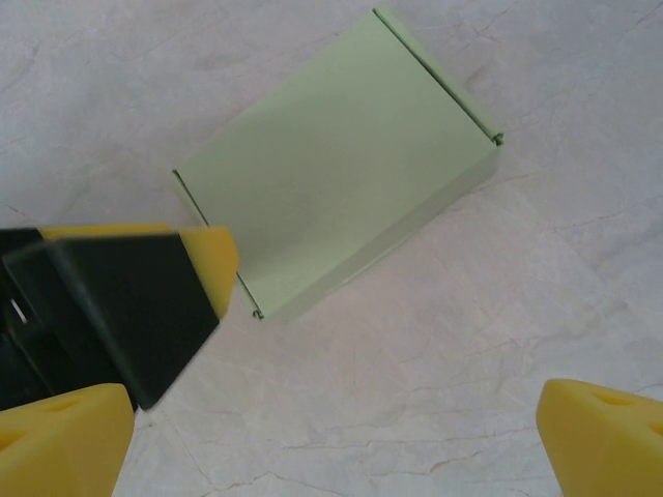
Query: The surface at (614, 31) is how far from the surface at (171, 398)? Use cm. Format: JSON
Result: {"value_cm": 33.6}
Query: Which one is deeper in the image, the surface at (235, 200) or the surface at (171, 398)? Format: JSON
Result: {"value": "surface at (171, 398)"}
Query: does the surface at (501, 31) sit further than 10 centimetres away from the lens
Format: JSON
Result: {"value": true}
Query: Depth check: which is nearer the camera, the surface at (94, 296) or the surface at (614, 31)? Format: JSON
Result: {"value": "surface at (94, 296)"}
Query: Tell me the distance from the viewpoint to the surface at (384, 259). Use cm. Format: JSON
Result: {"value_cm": 23.5}
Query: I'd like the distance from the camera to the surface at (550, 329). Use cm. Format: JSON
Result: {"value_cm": 20.8}
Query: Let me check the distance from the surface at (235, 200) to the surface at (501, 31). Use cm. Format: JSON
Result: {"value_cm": 18.6}
